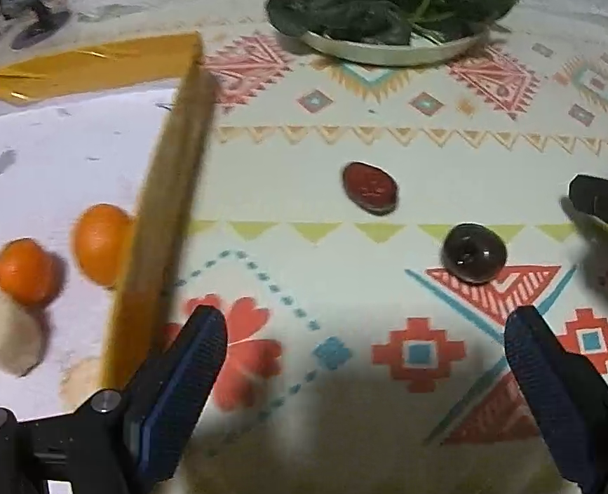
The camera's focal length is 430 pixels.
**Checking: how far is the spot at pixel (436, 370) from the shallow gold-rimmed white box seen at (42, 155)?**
Roughly 271 mm

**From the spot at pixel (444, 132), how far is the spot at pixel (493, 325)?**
Roughly 123 mm

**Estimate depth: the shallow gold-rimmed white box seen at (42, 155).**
Roughly 251 mm

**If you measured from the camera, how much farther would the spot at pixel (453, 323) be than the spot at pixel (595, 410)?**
Roughly 107 mm

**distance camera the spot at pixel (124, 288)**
Roughly 146 mm

